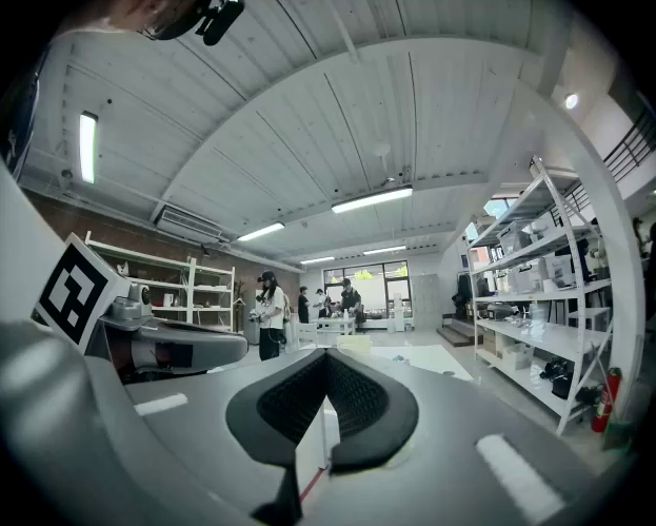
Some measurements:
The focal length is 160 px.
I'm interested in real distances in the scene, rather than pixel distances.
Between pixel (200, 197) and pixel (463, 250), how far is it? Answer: Somewhere around 7.27 m.
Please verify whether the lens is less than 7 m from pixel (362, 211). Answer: yes
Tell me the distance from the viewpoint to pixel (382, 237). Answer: The camera is 4.06 m from pixel (382, 237).
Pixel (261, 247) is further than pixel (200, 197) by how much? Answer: Roughly 2.39 m.
